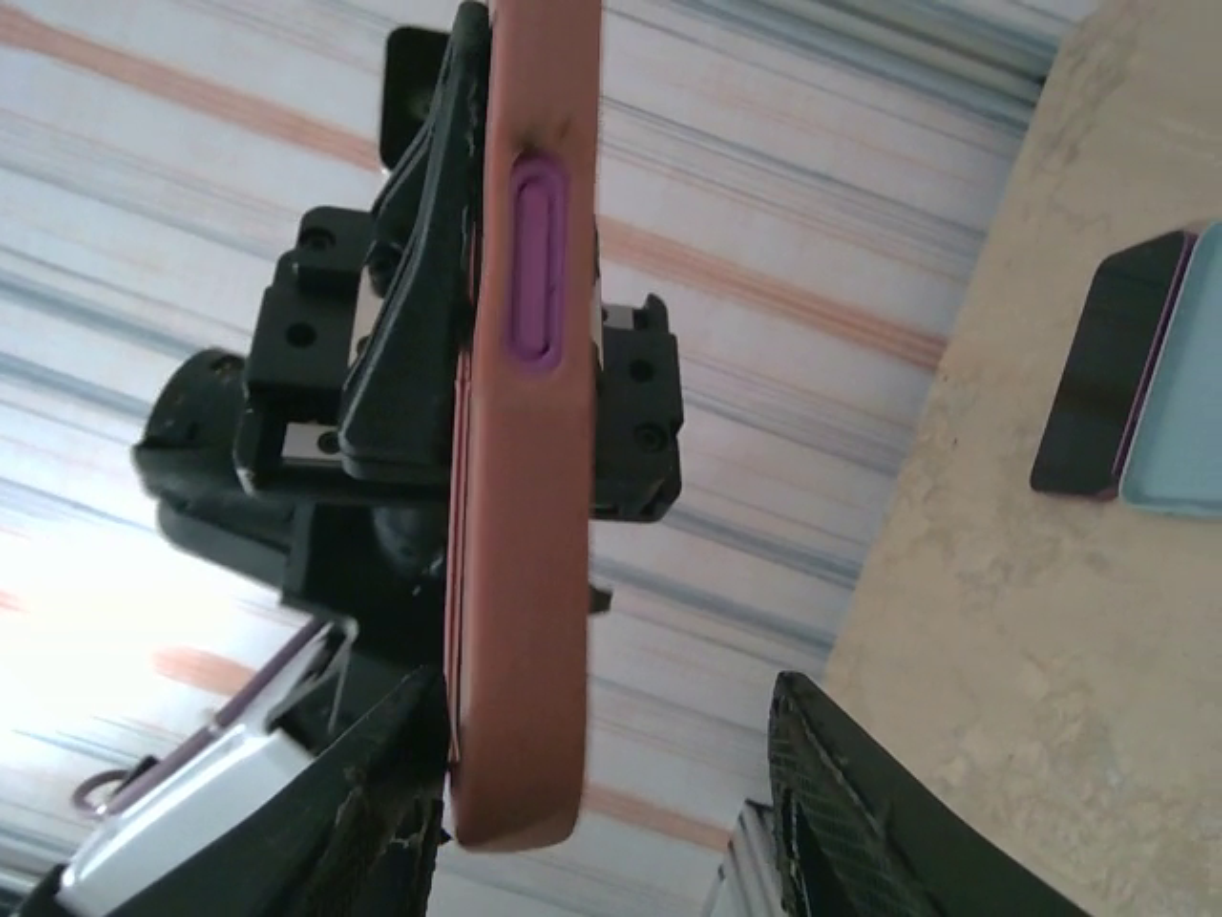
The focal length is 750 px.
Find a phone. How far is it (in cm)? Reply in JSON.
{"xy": [1135, 287], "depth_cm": 40.9}
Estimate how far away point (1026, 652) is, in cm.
41.2
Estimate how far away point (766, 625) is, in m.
0.733
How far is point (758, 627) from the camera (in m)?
0.733
